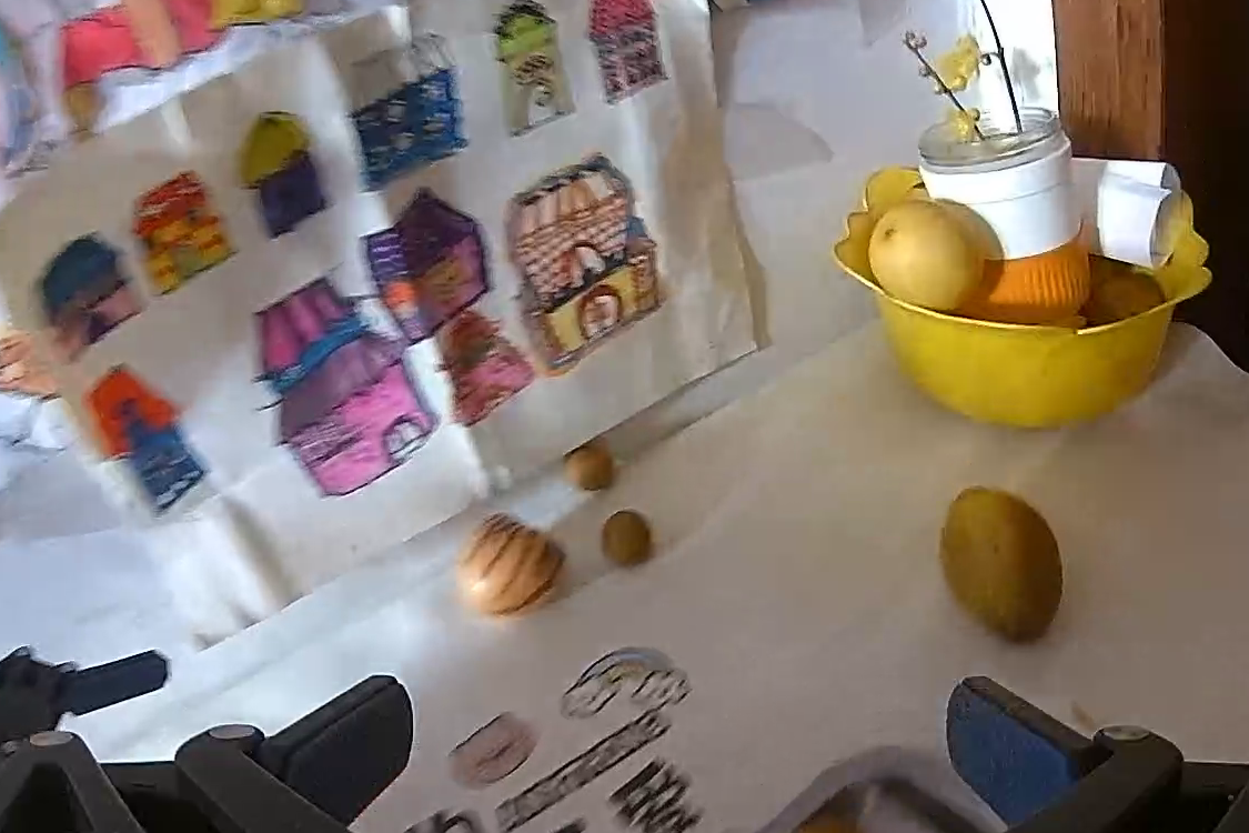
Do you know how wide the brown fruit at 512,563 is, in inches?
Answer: 1.9
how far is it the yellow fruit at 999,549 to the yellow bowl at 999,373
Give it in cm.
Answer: 10.5
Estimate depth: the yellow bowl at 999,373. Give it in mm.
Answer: 386
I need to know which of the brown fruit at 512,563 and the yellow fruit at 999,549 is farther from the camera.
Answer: brown fruit
